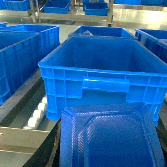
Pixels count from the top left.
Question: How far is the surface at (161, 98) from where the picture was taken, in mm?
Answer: 328

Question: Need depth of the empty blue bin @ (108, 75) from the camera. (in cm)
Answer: 30

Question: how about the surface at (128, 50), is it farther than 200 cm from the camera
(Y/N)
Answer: N.

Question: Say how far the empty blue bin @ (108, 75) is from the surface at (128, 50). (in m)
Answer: 0.44

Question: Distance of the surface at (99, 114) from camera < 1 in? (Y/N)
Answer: N.

